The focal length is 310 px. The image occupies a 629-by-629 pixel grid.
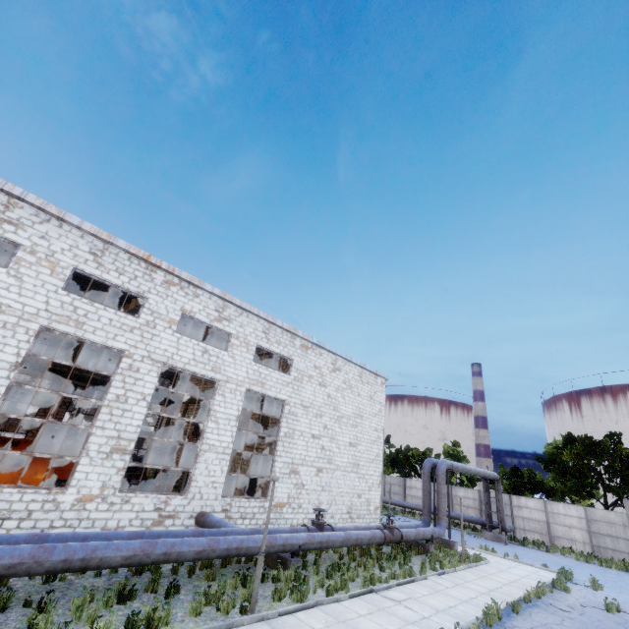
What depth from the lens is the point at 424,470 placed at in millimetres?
22141

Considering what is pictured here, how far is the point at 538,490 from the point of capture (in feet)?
107

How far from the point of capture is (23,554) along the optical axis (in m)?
6.90

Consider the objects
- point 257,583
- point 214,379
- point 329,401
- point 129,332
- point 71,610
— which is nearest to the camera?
point 71,610

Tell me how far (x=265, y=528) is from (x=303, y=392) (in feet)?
34.4

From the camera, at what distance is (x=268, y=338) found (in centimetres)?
1858

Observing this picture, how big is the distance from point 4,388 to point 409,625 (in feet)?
47.8

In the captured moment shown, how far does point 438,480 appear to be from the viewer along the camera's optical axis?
69.6ft

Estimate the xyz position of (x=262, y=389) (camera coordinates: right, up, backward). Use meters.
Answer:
(-2.88, -4.19, -17.55)

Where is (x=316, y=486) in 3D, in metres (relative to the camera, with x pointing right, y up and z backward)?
(0.15, -10.37, -18.91)

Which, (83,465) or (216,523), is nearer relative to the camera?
(83,465)

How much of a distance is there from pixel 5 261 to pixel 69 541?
52.3 feet

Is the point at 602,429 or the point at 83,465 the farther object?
the point at 602,429

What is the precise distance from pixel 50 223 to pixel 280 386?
1294cm

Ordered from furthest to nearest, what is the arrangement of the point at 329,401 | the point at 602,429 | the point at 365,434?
the point at 602,429
the point at 365,434
the point at 329,401

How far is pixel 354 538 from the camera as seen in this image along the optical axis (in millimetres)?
14109

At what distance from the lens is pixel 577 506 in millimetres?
28062

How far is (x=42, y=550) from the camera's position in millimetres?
7156

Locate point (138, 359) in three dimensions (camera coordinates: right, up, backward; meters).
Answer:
(-7.49, -1.90, -13.34)

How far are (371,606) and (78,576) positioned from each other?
885 centimetres

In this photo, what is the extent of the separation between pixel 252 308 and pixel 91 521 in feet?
36.5

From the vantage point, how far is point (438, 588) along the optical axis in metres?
12.8
